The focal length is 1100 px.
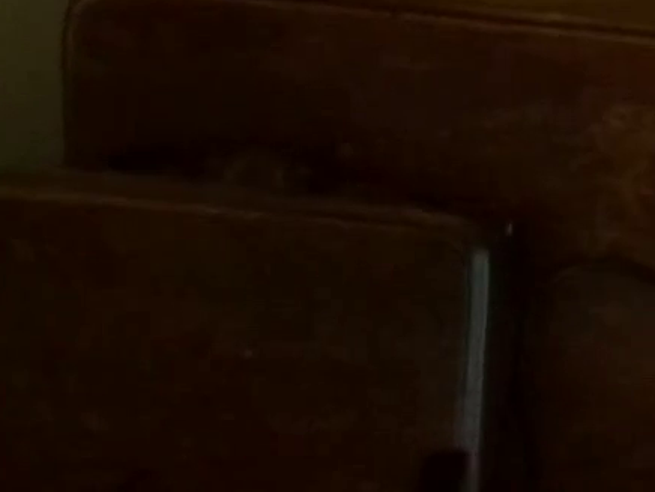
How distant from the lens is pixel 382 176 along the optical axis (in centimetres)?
59.4

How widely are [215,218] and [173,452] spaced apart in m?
0.106

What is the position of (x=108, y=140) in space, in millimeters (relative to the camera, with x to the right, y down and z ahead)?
(-113, -55, 640)

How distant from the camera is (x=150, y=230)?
0.500 m

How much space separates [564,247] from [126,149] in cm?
24.2

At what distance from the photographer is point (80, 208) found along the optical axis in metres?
0.509

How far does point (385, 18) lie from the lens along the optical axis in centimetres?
58.2

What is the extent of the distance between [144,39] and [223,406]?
0.737ft

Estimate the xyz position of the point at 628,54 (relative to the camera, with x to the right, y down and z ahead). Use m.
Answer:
(0.149, -0.096, 0.542)

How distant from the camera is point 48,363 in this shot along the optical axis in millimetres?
522

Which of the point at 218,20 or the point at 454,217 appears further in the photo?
the point at 218,20

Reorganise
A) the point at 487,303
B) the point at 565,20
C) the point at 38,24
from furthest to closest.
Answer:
1. the point at 38,24
2. the point at 565,20
3. the point at 487,303

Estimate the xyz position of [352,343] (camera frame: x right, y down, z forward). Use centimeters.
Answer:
(1.1, 4.2, 47.7)

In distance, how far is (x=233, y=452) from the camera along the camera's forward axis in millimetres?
499

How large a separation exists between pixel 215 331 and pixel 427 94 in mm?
174

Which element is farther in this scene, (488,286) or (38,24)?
(38,24)

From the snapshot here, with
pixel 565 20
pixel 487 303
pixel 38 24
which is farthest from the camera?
pixel 38 24

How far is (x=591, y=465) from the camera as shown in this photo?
1.901 feet

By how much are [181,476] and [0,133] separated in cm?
43.2

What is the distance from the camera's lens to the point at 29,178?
523 millimetres

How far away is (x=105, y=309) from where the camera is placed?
0.510 m

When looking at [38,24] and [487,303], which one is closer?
[487,303]

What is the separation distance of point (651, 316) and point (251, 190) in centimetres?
21.5
